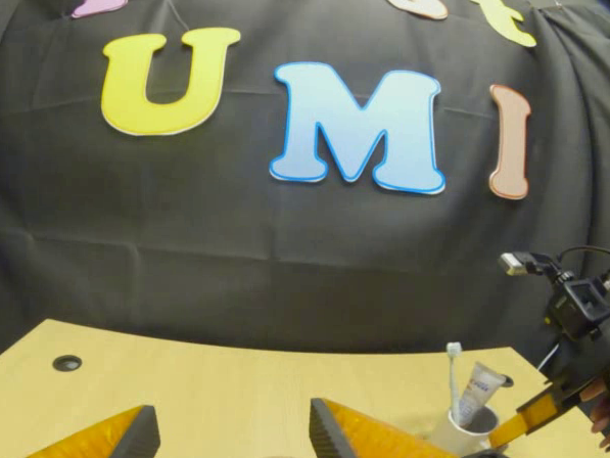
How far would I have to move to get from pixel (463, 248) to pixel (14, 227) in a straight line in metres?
Approx. 1.210 metres.

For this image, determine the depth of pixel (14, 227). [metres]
Approx. 0.652 metres.

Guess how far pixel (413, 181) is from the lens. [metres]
Approx. 0.732 metres.

